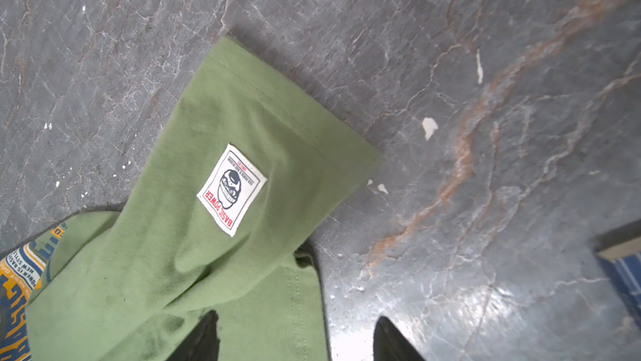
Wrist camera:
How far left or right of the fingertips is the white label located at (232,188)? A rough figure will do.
Left 0.05 m.
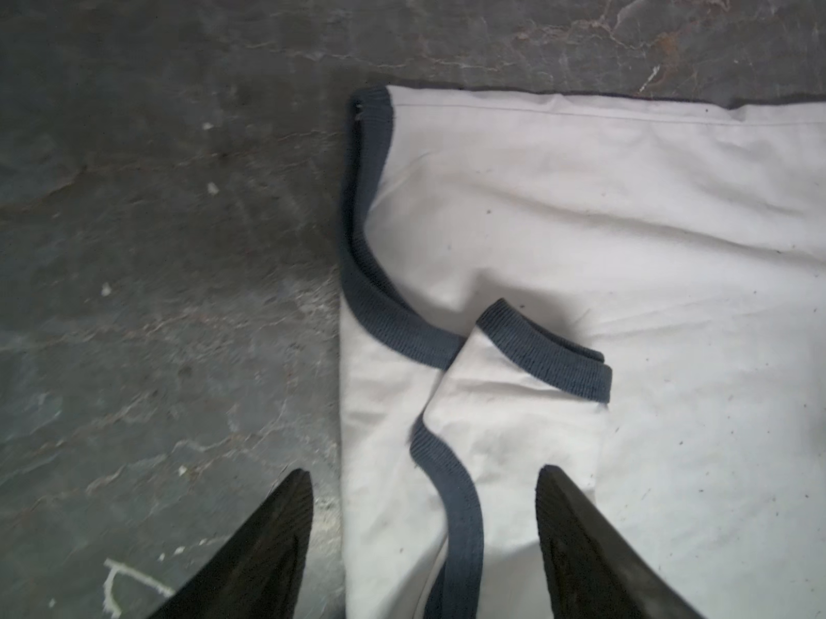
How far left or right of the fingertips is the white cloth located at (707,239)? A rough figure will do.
Right 0.16 m.
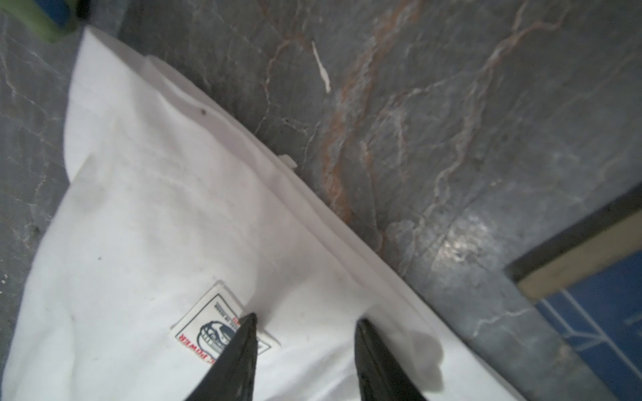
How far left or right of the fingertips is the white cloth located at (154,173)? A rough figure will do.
Left 0.06 m.
